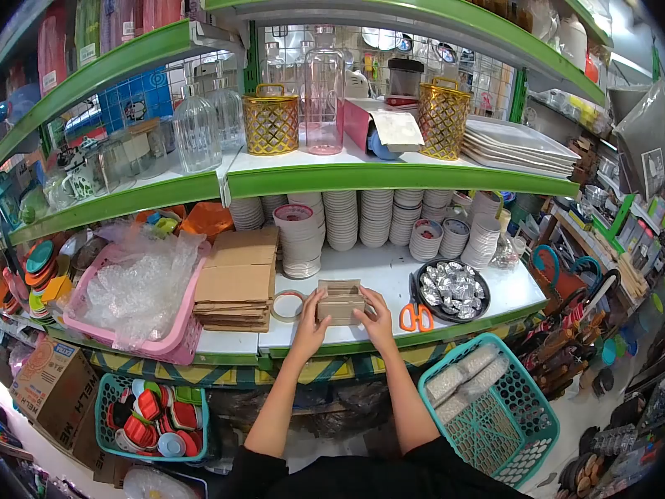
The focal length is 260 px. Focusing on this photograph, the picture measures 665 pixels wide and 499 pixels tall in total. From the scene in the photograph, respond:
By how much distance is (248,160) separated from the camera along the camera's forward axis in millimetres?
401

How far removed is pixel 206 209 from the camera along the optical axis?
70.9cm

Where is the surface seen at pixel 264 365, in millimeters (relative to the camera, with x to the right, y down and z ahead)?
(-161, 278, 550)

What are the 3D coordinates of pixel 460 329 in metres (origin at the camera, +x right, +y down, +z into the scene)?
(0.375, 0.235, 0.649)

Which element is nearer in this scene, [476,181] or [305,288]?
[476,181]

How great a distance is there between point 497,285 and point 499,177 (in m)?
0.40

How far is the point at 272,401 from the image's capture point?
0.39 m

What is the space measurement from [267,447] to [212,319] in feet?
0.99

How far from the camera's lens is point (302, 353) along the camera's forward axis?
0.46 metres

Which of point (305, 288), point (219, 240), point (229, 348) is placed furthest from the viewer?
point (305, 288)

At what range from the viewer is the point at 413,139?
352 millimetres

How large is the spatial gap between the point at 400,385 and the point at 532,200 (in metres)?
2.94

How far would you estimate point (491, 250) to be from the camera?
64.4 cm

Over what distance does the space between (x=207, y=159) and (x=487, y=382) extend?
0.82 metres

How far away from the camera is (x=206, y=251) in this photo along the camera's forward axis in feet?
1.77

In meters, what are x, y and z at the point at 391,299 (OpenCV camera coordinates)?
(0.151, 0.128, 0.633)

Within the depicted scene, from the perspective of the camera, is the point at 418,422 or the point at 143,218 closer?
the point at 418,422

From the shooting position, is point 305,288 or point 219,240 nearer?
point 219,240

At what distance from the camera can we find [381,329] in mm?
494

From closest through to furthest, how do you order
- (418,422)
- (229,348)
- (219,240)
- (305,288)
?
(418,422) → (229,348) → (219,240) → (305,288)

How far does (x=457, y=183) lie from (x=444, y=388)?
19.31 inches

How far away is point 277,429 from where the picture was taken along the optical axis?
14.29 inches

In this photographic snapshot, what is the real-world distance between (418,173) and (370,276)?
1.198 ft
